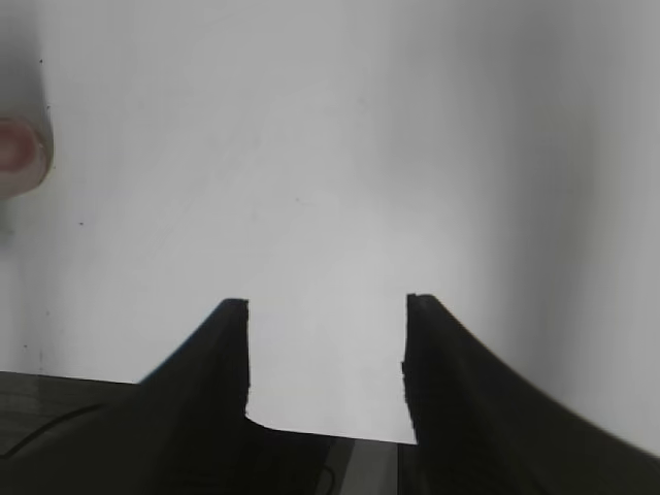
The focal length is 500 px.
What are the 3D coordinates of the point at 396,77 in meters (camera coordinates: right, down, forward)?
(0.039, -0.092, 0.309)

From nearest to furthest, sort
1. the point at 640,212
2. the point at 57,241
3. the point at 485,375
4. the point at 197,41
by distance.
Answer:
the point at 485,375 < the point at 640,212 < the point at 197,41 < the point at 57,241

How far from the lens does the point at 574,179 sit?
11.67 inches

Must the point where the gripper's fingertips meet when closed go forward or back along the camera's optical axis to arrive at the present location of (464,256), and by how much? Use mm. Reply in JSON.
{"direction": "forward", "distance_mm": 194}

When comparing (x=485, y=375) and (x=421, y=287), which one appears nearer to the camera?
(x=485, y=375)

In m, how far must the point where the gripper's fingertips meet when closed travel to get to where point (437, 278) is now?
0.211

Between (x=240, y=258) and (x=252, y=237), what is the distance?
17 millimetres

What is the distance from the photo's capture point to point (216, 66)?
332mm

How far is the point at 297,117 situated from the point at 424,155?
0.084 meters

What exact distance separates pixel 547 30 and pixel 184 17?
22.4cm

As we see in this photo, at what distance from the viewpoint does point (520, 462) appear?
0.198 ft

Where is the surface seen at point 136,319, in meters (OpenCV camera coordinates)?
(-0.143, 0.066, 0.370)

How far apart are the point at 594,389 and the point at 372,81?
232 mm

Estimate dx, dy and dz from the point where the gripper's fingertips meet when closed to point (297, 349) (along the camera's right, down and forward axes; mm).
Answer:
(-23, 57, 226)

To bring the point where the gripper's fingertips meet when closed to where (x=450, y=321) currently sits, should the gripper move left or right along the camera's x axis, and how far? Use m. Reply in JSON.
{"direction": "right", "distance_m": 0.025}

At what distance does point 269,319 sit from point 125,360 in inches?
4.68

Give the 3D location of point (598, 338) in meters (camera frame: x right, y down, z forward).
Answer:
(0.160, 0.066, 0.306)

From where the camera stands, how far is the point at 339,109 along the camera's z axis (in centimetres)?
31.9

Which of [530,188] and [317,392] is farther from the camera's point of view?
[317,392]

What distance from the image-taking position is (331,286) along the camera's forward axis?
33.6 centimetres

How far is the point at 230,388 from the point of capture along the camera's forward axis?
0.101m

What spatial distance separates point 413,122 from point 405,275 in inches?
3.81

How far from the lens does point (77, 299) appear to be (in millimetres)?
378

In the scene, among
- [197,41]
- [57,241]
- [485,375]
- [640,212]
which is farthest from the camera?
[57,241]

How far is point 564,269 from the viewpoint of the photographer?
30.5cm

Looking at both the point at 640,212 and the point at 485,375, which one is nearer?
the point at 485,375

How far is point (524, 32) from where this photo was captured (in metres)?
0.291
